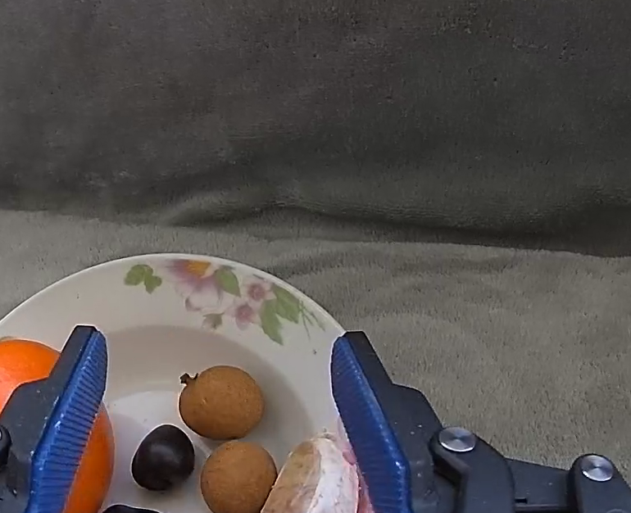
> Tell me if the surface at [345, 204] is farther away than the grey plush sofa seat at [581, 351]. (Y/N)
Y.
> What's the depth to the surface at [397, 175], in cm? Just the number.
22.0
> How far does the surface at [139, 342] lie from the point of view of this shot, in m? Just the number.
0.190
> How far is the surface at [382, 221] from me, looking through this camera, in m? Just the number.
0.237
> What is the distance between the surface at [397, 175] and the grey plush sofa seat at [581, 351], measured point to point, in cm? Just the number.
10.9
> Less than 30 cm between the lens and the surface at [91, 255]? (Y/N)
Y.
